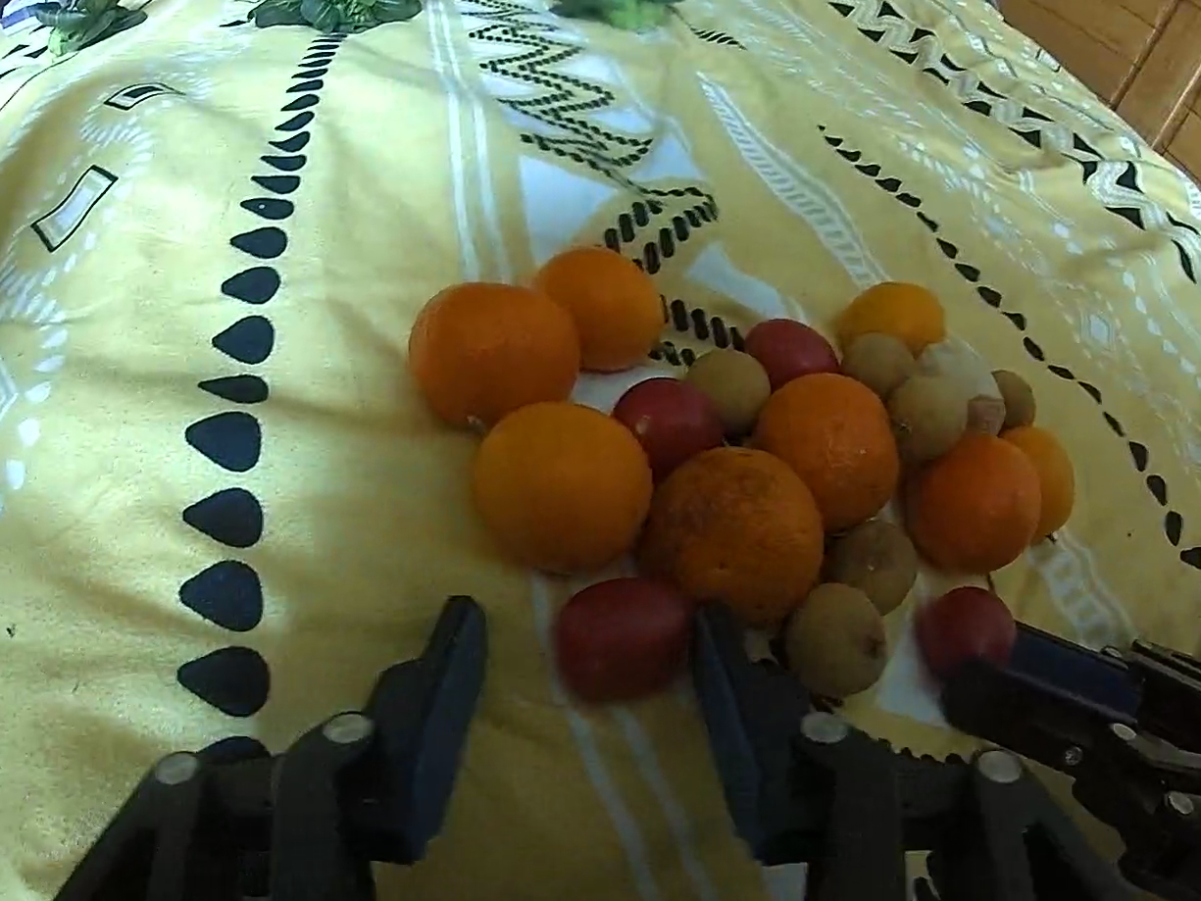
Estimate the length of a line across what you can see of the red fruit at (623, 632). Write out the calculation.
Real size ~ 2.4 cm
Edge pixels: (623, 578), (623, 699)
Size in the image = 699 - 578 = 121 px
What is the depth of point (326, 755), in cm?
6.8
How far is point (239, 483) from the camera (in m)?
0.12
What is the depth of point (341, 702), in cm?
9.8
